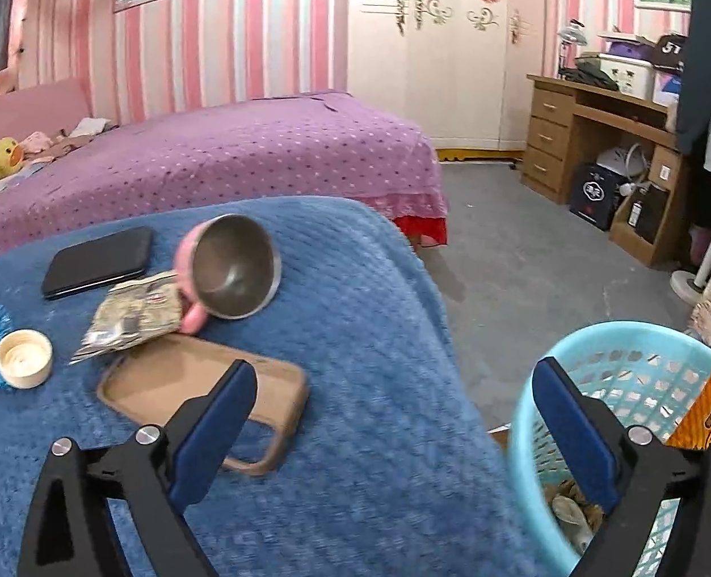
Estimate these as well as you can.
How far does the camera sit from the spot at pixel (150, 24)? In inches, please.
about 71.8 in
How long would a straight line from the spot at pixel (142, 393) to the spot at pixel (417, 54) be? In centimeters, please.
about 244.3 cm
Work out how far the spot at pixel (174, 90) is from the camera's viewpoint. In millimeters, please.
about 2217 mm
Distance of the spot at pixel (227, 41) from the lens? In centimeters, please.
about 210.3 cm
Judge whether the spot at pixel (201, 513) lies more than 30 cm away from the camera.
no
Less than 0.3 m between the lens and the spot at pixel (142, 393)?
yes
